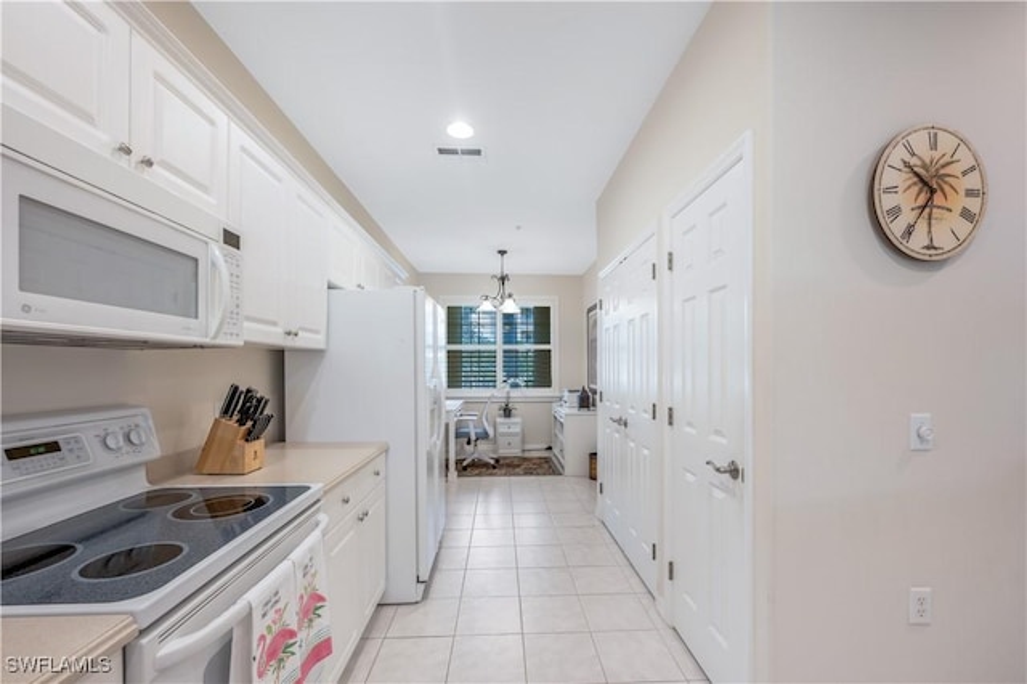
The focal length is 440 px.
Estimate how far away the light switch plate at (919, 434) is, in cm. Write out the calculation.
Edges: (921, 412), (921, 451)
Physical span ≈ 12.2 cm
Span in the image = 451 − 412 = 39 px
Distance from the camera = focal length × physical span / span in the image = 440 × 12.2 / 39 = 137.6 cm
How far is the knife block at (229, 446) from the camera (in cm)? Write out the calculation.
Edges: (198, 458), (264, 458)
Physical span ≈ 27.3 cm
Span in the image = 264 − 198 = 66 px
Distance from the camera = focal length × physical span / span in the image = 440 × 27.3 / 66 = 182.0 cm
